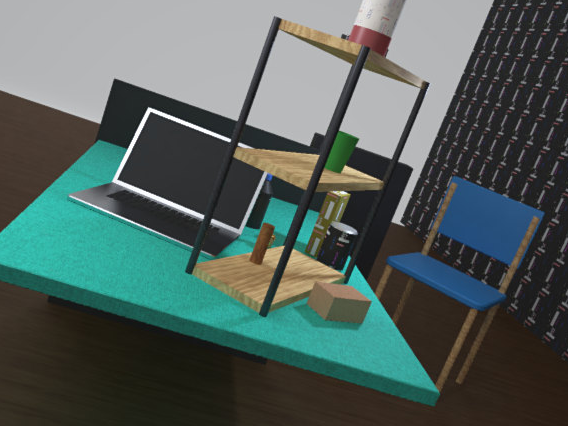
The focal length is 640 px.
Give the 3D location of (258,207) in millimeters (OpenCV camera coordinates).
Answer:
(-68, -15, 1701)

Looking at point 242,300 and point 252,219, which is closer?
point 242,300

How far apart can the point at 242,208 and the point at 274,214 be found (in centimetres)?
39.1

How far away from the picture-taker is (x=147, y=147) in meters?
1.628

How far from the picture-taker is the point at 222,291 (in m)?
1.199

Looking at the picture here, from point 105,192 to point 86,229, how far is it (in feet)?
0.858

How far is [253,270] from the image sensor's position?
1329 millimetres

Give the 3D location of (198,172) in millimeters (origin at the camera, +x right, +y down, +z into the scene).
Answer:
(-218, -103, 1611)

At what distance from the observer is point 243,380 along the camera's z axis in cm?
220.7

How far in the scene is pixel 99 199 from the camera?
1426mm

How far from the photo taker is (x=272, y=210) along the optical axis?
2016 mm

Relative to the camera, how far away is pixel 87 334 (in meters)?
2.108

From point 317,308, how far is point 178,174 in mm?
554

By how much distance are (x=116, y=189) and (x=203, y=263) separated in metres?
0.422

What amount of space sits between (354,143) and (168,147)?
535 mm

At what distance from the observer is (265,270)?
1.358m

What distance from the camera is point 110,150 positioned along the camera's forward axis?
1997 mm

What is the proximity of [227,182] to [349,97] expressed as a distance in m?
0.604

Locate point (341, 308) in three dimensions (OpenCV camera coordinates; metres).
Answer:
(0.113, 0.189, 1.266)
